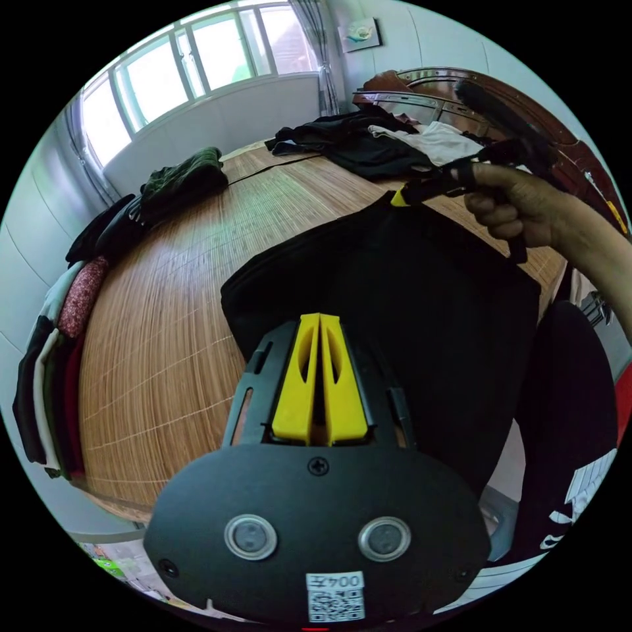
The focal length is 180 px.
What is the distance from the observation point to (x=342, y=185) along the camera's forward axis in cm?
36.8

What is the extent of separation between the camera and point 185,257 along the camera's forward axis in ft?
1.024

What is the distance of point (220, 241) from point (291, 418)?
0.364 metres

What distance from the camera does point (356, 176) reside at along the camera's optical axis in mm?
390

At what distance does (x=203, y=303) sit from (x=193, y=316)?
2.6 cm

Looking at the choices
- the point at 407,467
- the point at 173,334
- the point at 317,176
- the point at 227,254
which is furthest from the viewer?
the point at 317,176

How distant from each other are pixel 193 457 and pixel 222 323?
16.6 centimetres

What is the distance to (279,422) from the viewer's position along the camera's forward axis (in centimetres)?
6.3

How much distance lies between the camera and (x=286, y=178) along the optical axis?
0.432 m

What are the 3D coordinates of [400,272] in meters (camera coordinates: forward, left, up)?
(0.203, -0.097, 0.059)

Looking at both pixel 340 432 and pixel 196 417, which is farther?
pixel 196 417

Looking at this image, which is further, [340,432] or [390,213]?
[390,213]

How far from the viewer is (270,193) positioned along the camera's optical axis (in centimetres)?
39.0

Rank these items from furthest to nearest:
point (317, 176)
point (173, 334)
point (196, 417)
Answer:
1. point (317, 176)
2. point (173, 334)
3. point (196, 417)

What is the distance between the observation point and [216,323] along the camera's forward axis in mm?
221

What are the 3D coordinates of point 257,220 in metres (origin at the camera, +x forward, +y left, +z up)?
(0.330, 0.124, 0.205)

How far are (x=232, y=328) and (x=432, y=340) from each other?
22.0cm

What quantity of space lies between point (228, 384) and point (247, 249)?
21.8cm

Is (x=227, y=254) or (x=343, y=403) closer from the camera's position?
(x=343, y=403)

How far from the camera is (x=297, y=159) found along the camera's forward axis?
511 mm

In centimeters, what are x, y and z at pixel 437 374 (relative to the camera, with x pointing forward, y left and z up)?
(16.0, -11.9, -5.2)

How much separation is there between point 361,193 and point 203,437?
1.622 feet

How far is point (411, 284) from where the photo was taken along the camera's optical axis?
0.644 feet
